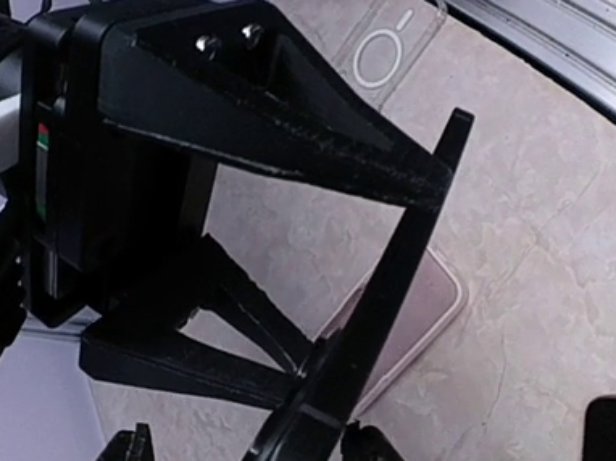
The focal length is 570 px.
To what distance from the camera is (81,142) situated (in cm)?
12.3

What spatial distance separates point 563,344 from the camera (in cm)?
32.8

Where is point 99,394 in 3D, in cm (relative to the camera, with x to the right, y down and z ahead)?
(-30.4, 25.1, 79.0)

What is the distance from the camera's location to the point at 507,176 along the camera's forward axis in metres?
0.376

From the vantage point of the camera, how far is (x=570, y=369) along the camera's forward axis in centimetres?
32.1

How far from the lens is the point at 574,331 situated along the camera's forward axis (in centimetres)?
32.4

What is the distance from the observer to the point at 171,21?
117 millimetres

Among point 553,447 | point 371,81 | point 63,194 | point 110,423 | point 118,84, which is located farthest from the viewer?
point 110,423

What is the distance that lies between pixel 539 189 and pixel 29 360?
79.3cm

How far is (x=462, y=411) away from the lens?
1.224 feet

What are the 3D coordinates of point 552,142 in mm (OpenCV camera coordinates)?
(163, -54, 352)

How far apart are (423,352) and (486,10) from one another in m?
0.260

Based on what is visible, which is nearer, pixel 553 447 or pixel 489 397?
pixel 553 447

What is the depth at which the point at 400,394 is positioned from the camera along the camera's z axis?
413 mm

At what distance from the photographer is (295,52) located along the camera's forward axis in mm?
141

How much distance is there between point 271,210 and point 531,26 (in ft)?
0.986

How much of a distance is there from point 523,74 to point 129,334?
327 millimetres

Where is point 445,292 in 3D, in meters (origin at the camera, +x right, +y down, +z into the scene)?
(0.099, 0.045, 0.400)

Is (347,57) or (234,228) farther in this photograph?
(234,228)

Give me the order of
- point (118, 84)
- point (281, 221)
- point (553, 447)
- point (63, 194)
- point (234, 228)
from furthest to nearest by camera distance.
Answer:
point (234, 228)
point (281, 221)
point (553, 447)
point (63, 194)
point (118, 84)

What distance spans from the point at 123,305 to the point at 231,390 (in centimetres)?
4.2

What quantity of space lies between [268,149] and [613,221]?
0.279 metres

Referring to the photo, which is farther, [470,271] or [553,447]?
[470,271]
